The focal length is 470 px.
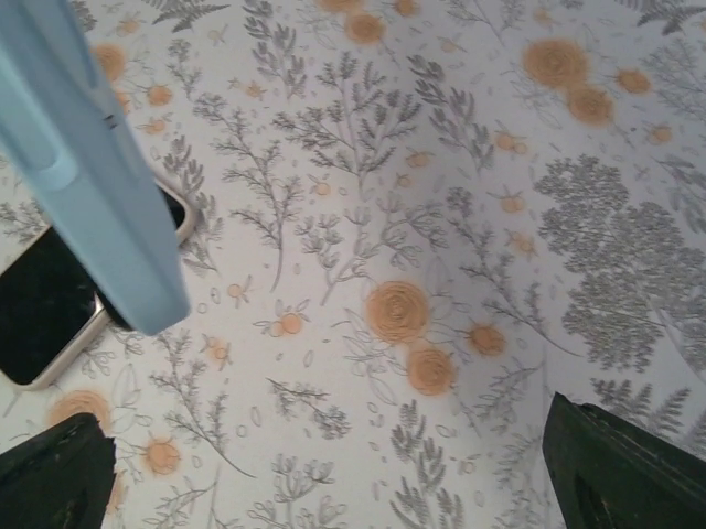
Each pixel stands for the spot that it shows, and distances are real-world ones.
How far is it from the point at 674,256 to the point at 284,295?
0.25m

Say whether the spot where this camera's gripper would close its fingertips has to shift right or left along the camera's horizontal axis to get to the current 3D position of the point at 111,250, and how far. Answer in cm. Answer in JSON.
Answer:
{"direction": "left", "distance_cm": 4.4}

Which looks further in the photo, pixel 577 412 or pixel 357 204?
pixel 357 204

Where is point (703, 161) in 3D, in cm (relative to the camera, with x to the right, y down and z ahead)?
(23.4, -6.9, 32.8)

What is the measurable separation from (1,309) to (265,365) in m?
0.17

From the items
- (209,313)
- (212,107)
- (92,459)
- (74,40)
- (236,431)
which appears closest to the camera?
(92,459)

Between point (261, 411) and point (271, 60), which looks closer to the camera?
point (261, 411)

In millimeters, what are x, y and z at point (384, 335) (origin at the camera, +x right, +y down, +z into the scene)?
(18, 43, 290)

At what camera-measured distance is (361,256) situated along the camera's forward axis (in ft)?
1.00

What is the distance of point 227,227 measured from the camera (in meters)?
0.31

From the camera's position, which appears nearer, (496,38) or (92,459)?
(92,459)

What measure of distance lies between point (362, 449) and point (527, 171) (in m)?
0.21

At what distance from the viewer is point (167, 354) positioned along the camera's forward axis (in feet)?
0.93

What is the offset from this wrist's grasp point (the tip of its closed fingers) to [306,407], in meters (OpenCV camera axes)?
(-0.025, 0.049, 0.181)

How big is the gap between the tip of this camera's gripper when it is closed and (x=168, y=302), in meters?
0.04

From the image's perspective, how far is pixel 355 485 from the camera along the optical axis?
26.3 centimetres

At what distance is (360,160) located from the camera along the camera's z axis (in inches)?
12.88

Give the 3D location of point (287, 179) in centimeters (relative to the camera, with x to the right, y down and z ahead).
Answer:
(-4.6, -5.8, 32.2)

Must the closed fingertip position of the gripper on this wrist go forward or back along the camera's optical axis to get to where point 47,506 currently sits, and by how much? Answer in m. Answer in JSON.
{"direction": "back", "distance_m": 0.021}

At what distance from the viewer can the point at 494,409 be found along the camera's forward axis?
27.7cm

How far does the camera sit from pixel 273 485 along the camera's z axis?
10.35 inches

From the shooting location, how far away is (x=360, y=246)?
1.009 ft

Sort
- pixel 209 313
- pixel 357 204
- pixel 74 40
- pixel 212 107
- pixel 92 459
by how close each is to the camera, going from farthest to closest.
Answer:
1. pixel 212 107
2. pixel 357 204
3. pixel 209 313
4. pixel 74 40
5. pixel 92 459

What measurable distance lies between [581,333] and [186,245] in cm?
25.4

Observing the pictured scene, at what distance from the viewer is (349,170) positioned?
32.5 centimetres

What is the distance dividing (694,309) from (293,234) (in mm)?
251

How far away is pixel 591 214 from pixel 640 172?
0.05 m
